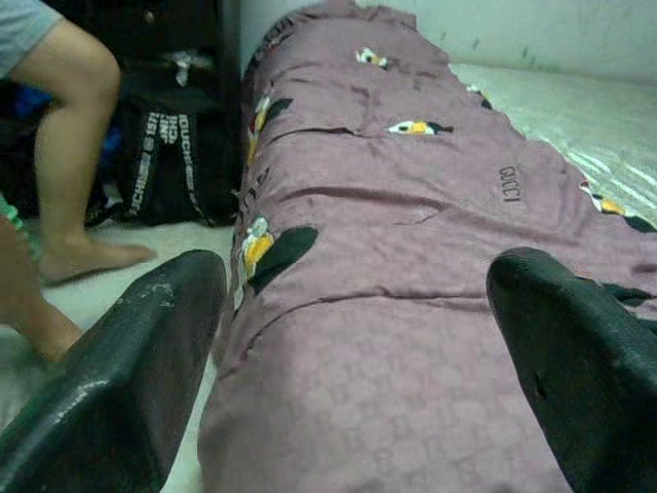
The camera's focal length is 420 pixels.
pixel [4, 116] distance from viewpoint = 0.940 m
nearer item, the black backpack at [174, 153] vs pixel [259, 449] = pixel [259, 449]
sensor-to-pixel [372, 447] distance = 0.273 m
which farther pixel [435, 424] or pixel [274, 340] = pixel [274, 340]
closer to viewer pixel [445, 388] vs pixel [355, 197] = pixel [445, 388]
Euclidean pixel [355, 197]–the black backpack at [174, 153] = 0.687 m
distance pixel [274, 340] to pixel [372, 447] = 0.130 m
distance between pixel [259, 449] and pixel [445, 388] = 0.148 m
